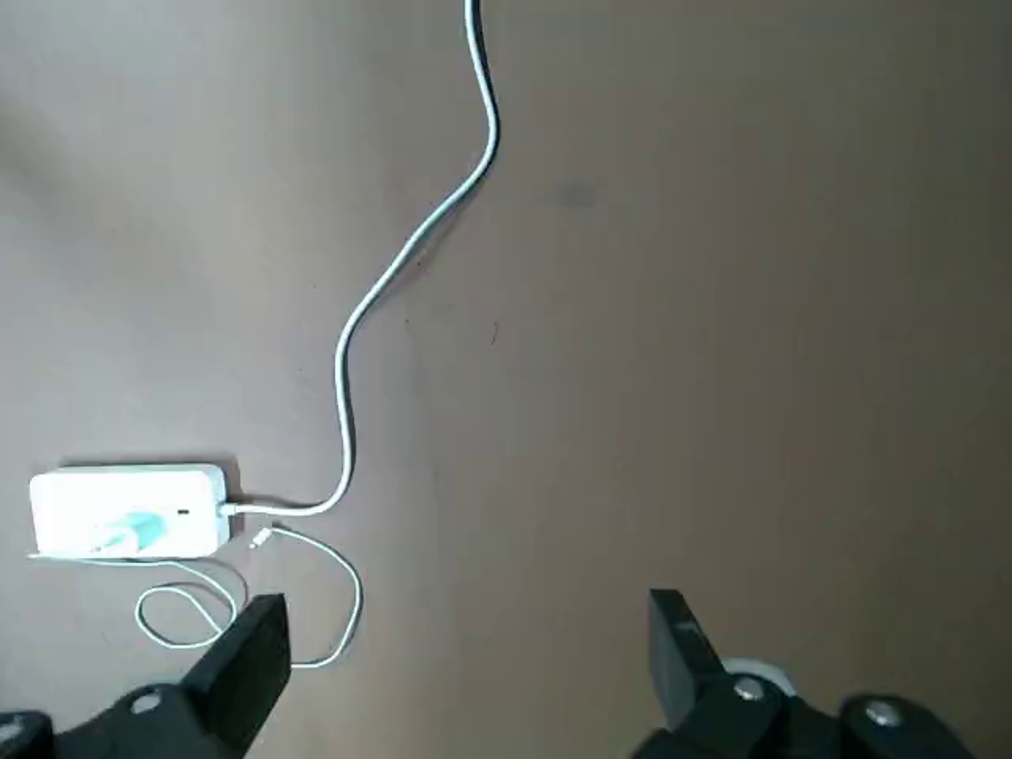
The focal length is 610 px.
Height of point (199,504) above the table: 2.9 cm
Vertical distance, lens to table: 59.2 cm
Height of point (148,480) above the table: 2.8 cm
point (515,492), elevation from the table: 0.0 cm
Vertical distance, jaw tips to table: 44.5 cm
